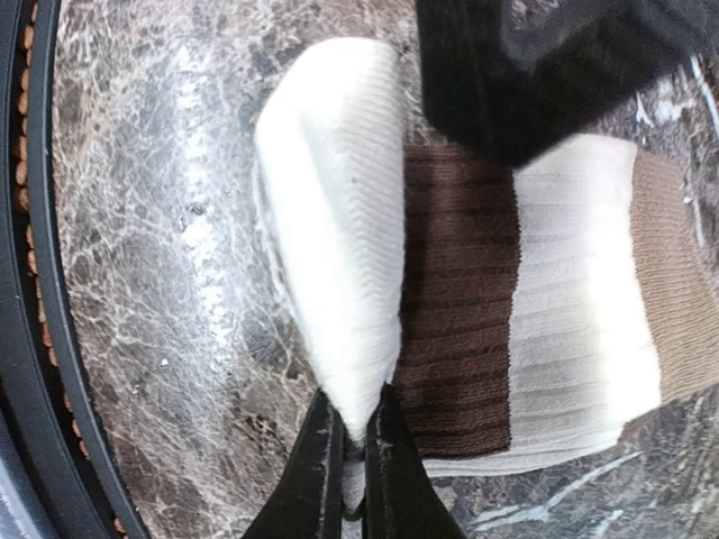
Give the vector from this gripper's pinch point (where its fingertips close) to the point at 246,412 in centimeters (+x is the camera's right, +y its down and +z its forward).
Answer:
(-2.8, 0.8, 1.4)

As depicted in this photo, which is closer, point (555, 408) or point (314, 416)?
point (314, 416)

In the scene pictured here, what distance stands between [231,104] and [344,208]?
4.7cm

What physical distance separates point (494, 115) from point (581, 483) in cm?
13.1

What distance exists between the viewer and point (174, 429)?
3.71 inches

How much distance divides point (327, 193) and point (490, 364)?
0.195 ft

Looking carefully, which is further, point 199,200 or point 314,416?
point 199,200

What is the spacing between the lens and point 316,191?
0.204 ft

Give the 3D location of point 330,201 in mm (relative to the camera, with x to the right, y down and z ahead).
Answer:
(-3, -11, 62)

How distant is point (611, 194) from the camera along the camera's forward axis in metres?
0.088

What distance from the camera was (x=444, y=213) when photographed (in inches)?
3.43

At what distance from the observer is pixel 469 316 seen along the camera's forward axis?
0.291 ft

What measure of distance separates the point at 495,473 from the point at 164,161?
0.414 feet

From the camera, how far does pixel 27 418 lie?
0.091 meters

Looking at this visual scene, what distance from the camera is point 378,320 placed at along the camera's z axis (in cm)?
6.9

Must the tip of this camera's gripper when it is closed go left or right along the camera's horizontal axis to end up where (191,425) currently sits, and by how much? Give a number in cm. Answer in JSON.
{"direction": "left", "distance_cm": 4.4}

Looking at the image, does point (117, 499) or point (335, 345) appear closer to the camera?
point (335, 345)

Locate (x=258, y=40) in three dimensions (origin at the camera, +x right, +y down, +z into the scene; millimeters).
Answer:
(-23, -58, 84)

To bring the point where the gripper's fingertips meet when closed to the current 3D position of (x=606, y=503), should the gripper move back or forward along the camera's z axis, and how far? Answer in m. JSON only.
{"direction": "forward", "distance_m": 0.028}

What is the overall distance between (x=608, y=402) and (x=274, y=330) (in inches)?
3.72

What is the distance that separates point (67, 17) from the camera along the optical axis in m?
0.079

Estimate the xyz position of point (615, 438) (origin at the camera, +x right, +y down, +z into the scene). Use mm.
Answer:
(86, 54, 95)

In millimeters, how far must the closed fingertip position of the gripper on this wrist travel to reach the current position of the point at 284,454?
32

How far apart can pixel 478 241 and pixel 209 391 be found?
78 millimetres

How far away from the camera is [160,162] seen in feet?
0.283
